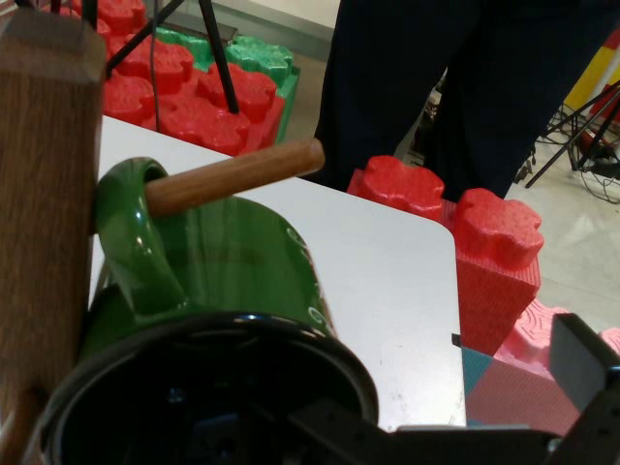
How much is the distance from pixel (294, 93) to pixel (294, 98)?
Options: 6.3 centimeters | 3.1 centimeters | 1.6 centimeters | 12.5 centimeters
1.6 centimeters
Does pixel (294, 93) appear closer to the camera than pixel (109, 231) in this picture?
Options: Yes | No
No
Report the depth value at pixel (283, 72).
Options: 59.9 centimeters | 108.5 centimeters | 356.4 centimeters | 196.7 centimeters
108.5 centimeters
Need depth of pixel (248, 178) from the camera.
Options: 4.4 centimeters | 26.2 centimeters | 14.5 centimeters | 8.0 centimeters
14.5 centimeters
